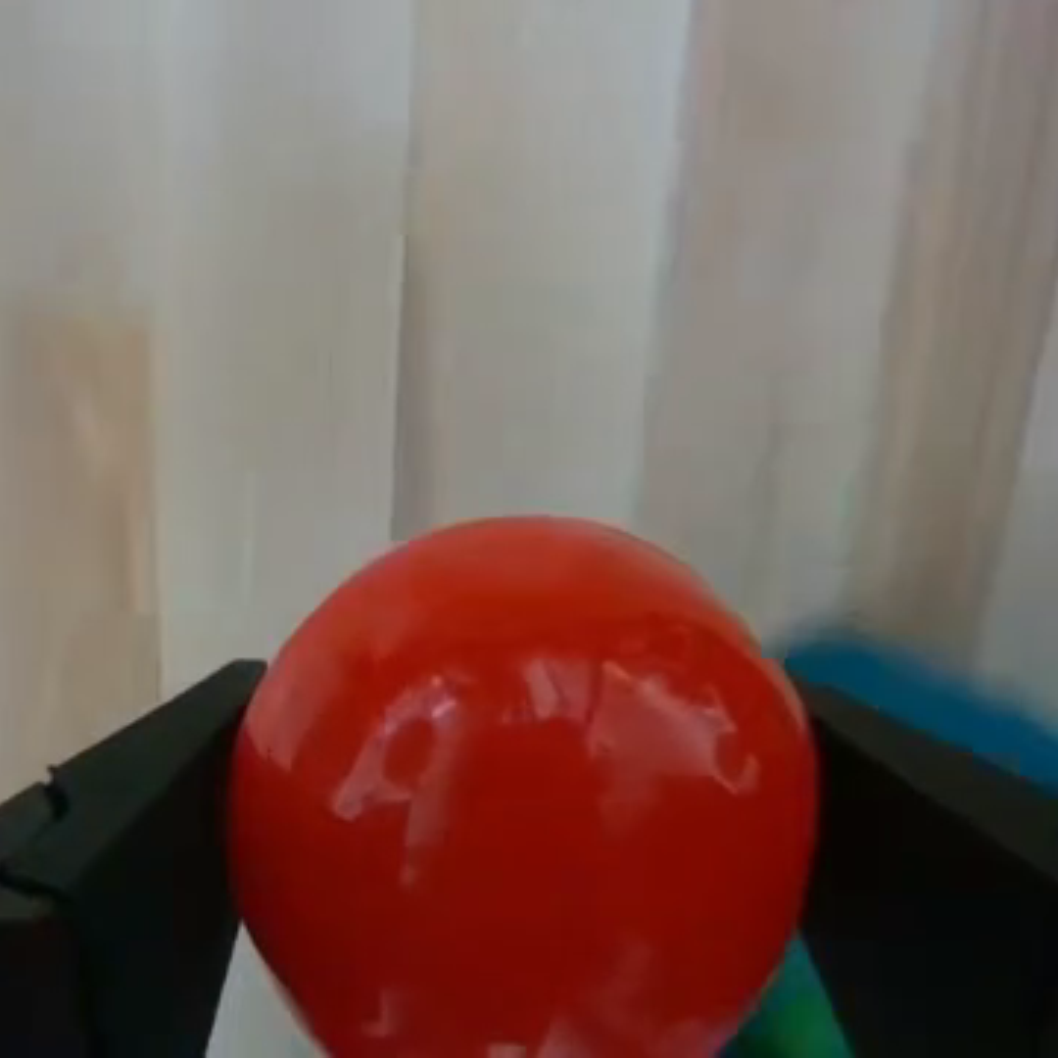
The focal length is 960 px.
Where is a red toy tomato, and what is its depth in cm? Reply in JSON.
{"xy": [521, 762], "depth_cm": 7.4}
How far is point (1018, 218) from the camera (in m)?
0.208
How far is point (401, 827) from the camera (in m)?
0.074
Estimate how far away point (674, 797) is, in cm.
7.4
